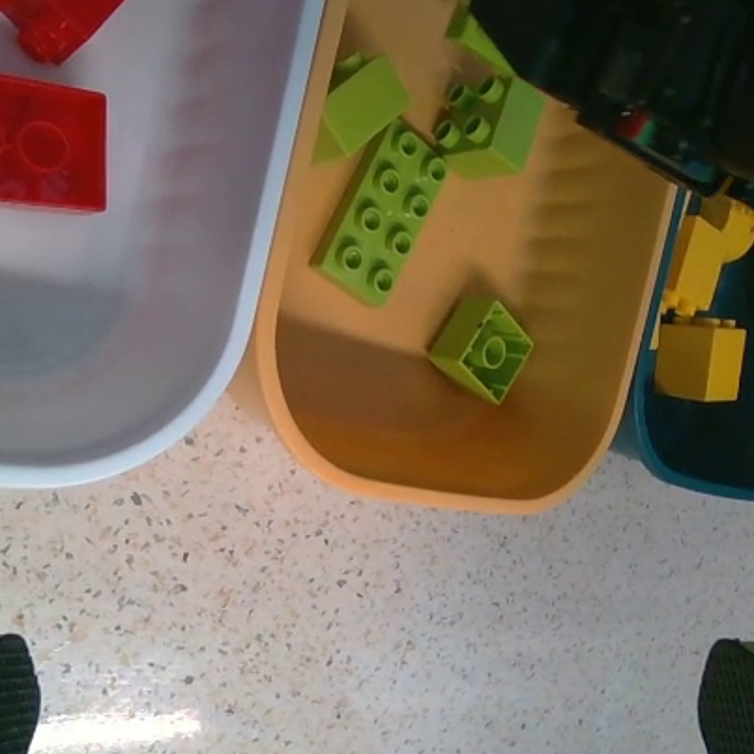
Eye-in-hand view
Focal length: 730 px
[request] Of the two upright gridlines in a rule-of-thirds overlay, which one, right or left, is closer to the orange tray seen at (564, 240)?
[reply] Right.
[request] To push the orange tray seen at (564, 240) off the nearer of the photo's left and right edges, which side of it do I poke, left or right?
[reply] Left.
